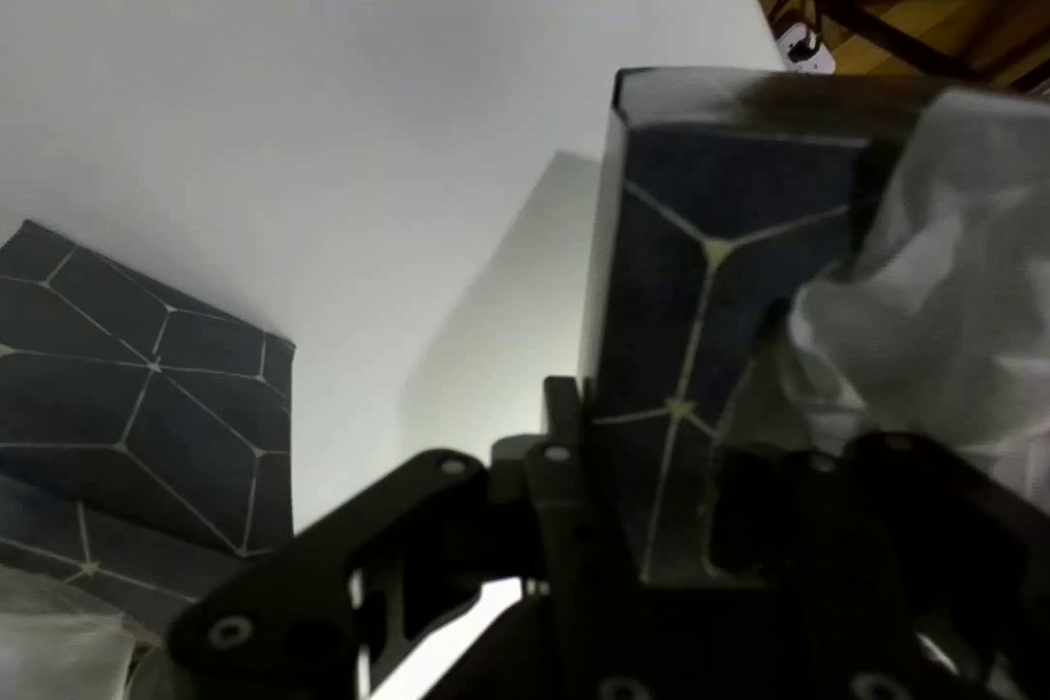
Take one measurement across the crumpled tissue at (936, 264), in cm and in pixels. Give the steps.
True span ≈ 5.6 cm
Edge pixels: (899, 430), (976, 92)
Span in the image = sqrt((976 - 899)^2 + (430 - 92)^2) = 347 px
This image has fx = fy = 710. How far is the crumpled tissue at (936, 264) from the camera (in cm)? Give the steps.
Distance from the camera = focal length * true span / span in the image = 710 * 5.6 / 347 = 11.5 cm
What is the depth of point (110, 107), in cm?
24.7
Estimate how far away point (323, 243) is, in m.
0.283
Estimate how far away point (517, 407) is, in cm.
33.7
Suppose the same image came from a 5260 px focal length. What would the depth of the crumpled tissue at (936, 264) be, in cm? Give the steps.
Distance from the camera = focal length * true span / span in the image = 5260 * 5.6 / 347 = 84.9 cm
